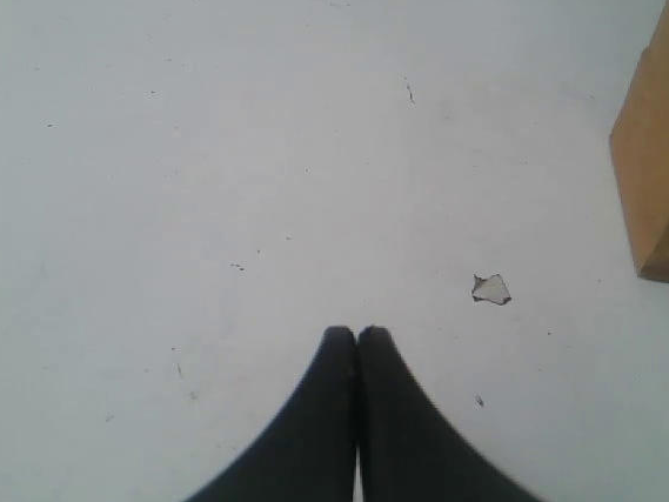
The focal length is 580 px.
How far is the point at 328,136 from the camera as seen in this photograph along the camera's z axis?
1.354 ft

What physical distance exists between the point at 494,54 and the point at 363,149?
0.19 metres

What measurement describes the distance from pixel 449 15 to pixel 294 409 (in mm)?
556

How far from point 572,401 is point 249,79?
342 mm

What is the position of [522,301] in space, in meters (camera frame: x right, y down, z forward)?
(0.098, 0.026, 0.303)

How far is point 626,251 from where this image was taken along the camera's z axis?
1.086 ft

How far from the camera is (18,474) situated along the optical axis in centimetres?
23.8

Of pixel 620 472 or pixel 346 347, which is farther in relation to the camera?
pixel 620 472

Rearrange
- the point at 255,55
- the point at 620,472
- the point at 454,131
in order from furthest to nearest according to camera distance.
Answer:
the point at 255,55, the point at 454,131, the point at 620,472

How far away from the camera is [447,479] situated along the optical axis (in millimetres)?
69

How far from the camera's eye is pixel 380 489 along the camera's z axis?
6.9 centimetres

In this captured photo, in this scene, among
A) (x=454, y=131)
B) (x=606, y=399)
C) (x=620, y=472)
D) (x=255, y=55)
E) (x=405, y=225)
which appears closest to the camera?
(x=620, y=472)

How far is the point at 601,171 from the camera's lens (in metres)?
0.38

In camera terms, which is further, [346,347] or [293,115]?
[293,115]

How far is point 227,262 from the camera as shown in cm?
32.2

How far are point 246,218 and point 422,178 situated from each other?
0.390ft

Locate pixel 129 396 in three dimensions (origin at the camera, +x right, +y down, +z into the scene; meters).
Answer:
(-0.089, 0.063, 0.262)

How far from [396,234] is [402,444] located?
26.7 cm

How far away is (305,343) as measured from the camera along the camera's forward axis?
283 millimetres

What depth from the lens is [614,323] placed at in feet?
0.96

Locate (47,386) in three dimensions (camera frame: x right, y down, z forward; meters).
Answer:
(-0.127, 0.059, 0.266)
